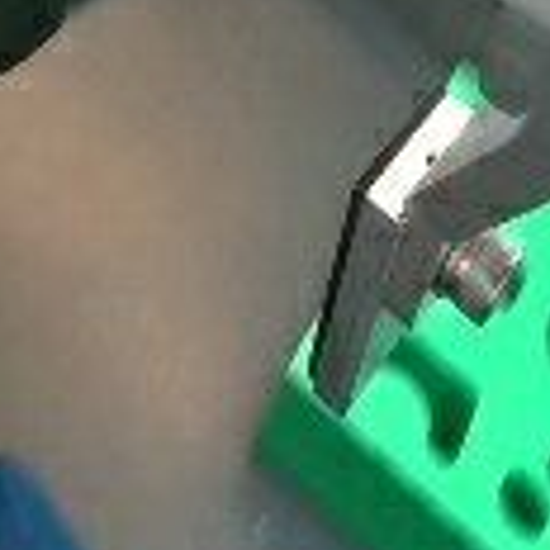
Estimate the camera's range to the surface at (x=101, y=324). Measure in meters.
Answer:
0.361 meters.
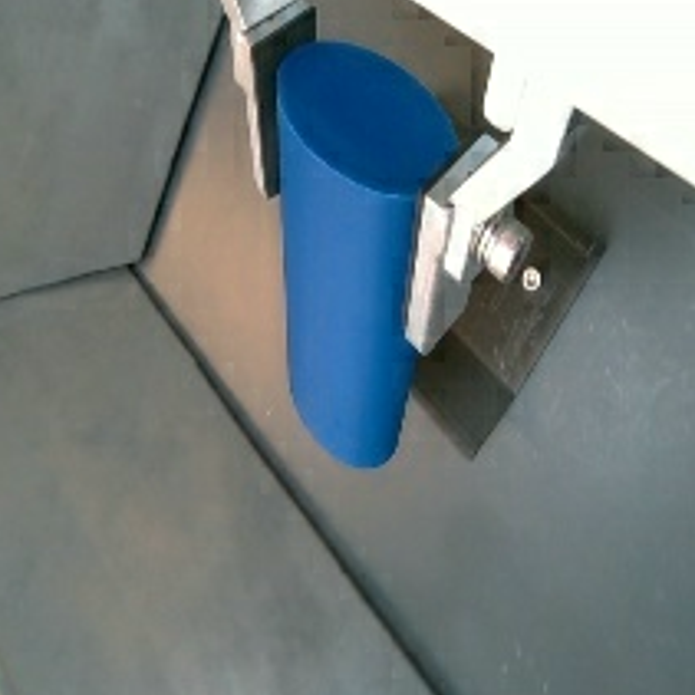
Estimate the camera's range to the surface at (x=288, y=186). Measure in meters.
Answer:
0.135 meters.
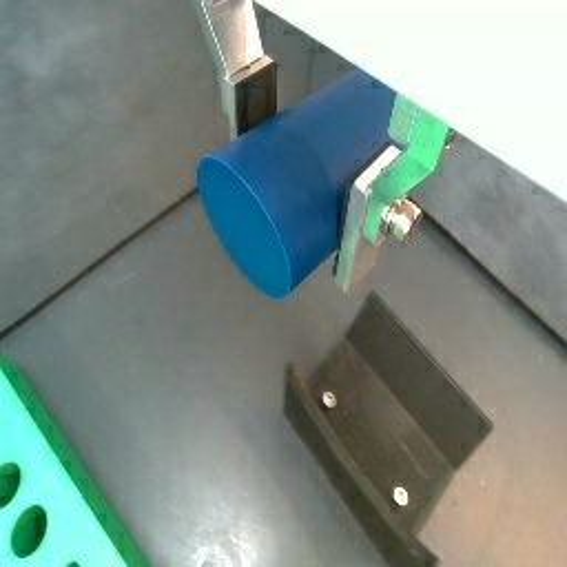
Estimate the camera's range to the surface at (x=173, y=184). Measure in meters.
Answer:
0.378 meters.
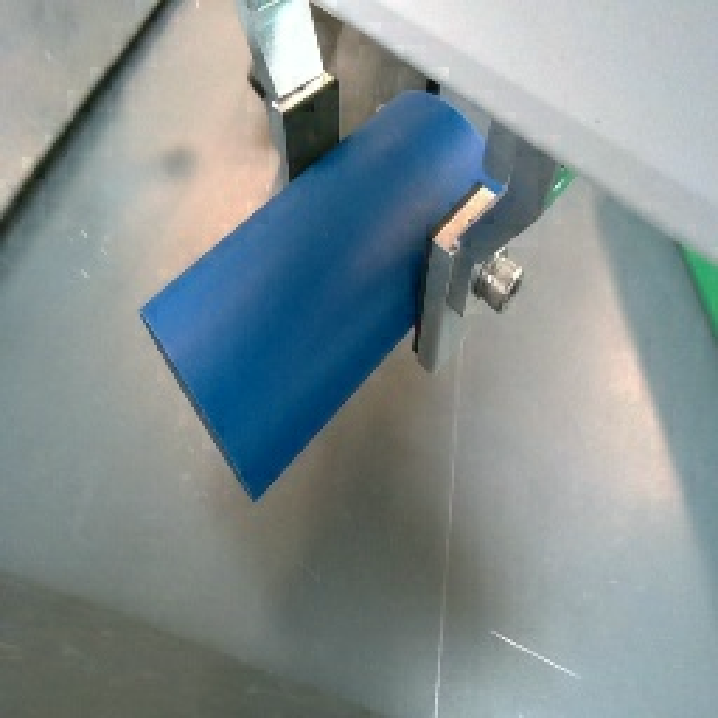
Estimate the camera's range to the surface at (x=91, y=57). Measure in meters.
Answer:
0.289 meters.
